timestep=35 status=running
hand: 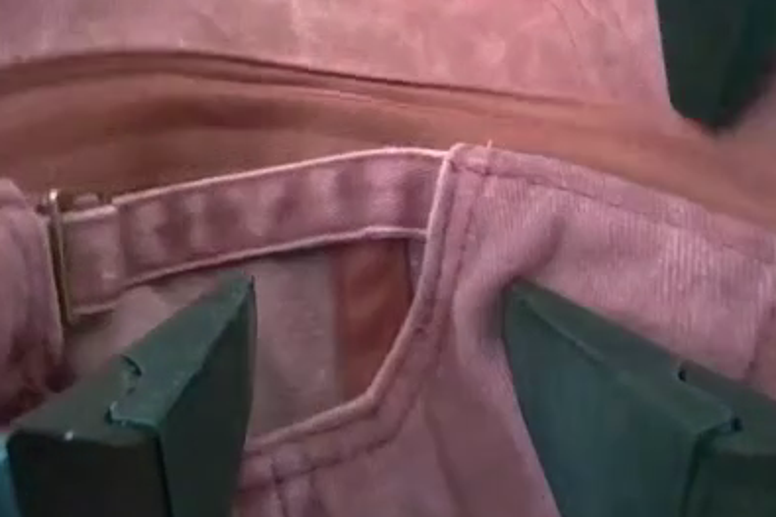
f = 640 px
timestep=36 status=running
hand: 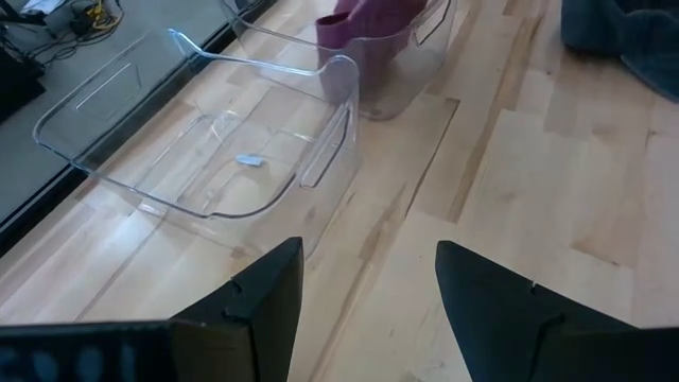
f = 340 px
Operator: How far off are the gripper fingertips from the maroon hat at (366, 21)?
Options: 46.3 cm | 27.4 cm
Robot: 27.4 cm
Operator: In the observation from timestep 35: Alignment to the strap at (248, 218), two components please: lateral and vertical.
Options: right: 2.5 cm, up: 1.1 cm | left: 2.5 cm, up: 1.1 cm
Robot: left: 2.5 cm, up: 1.1 cm
